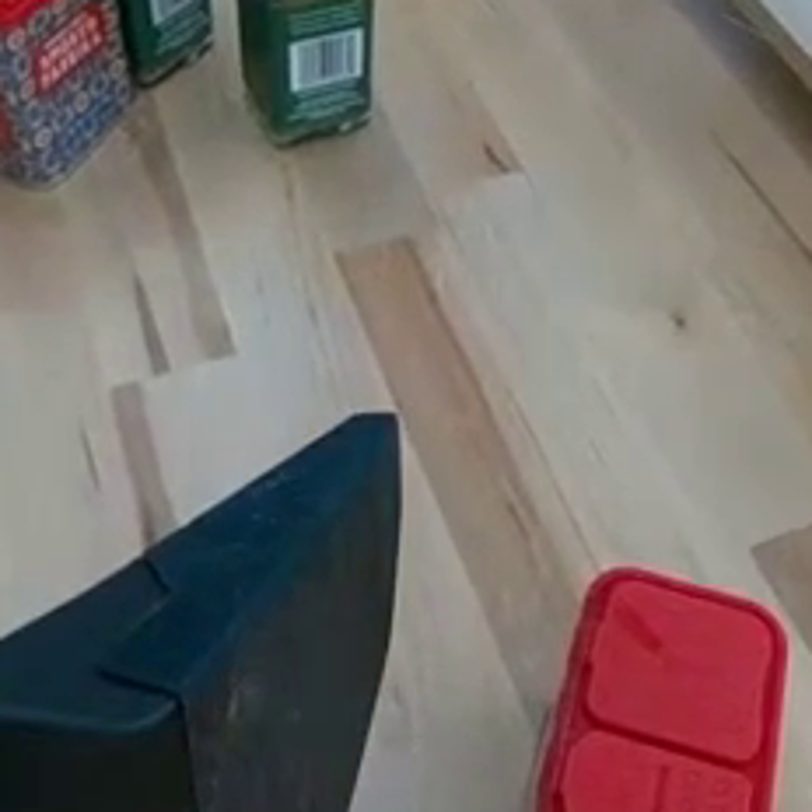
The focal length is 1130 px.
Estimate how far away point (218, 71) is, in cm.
48.2
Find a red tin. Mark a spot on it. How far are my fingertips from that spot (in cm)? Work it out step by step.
Where the fingertips would meet: pixel (658, 461), depth ≈ 10.9 cm
Red tin: pixel (656, 726), depth ≈ 24.1 cm
Forward = object depth - fingertip depth = 24.1 - 10.9 = 13.2 cm
Right of the fingertips ≈ 1.2 cm
Down from the fingertips ≈ 7.9 cm
Straight-line distance = √(forward² + right² + down²) = √(13.2² + 1.2² + 7.9²) = 15.4 cm
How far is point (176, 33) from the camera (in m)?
0.463
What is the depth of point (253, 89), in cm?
45.3
